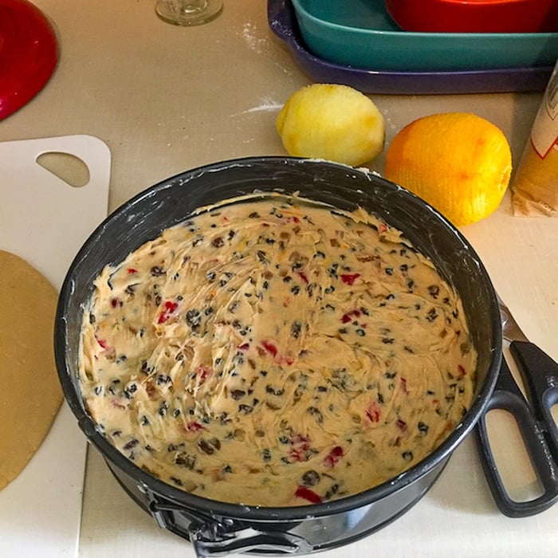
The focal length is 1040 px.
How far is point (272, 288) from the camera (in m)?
0.604
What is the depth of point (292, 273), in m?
0.609
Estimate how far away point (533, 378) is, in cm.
57.1
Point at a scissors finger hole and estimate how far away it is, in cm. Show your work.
Position in the image: (512, 457)
Opposite edges: (493, 409), (528, 501)
Apparent size = sqrt((528 - 493)^2 + (501 - 409)^2) = 98 px
Actual size: about 5.3 cm
Depth = focal length * actual size / apparent size = 1040 * 5.3 / 98 = 56.2 cm
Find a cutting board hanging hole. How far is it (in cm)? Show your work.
Position in the image: (65, 167)
Opposite edges: (39, 155), (88, 179)
Apparent size = sqrt((88 - 39)^2 + (179 - 155)^2) = 55 px
Actual size: about 3.7 cm
Depth = focal length * actual size / apparent size = 1040 * 3.7 / 55 = 70.0 cm
